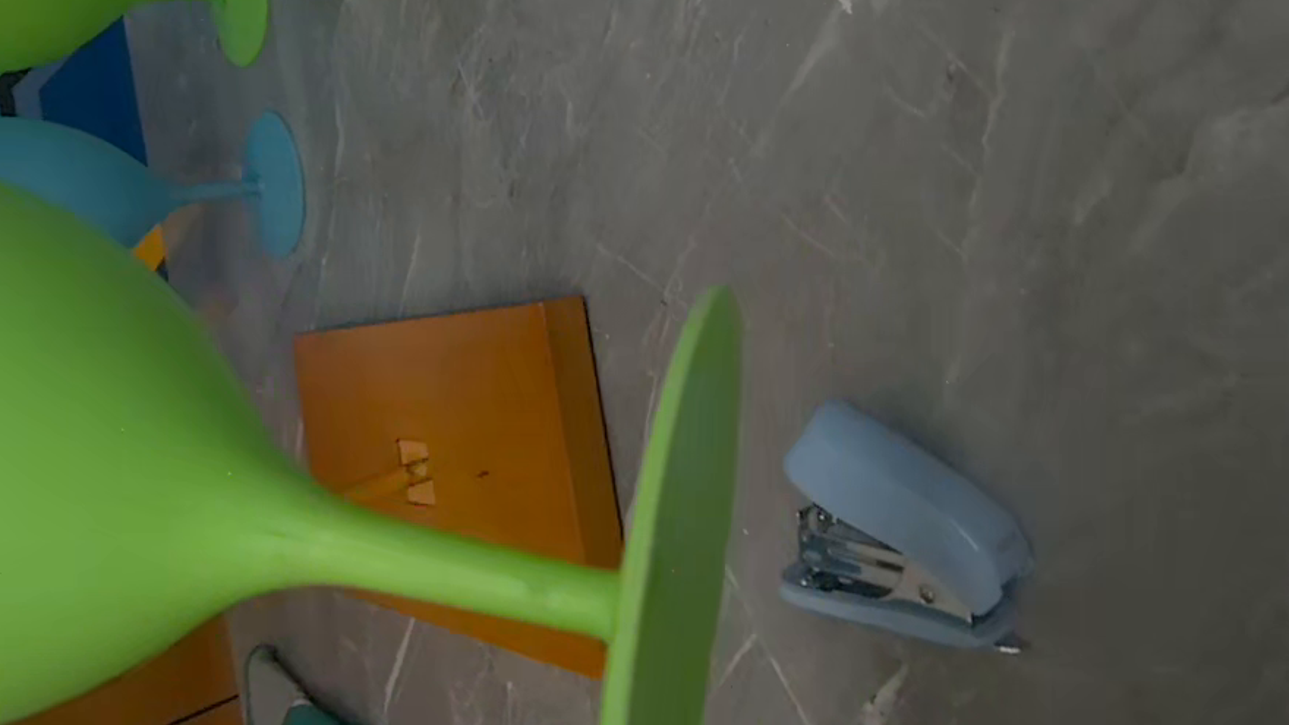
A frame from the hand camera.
Estimate the camera's range to the small blue stapler located at (916,561).
Approximately 22.8 centimeters.
Tell me the width of the small blue stapler located at (916,561) in the real world.
Approximately 5.2 centimeters.
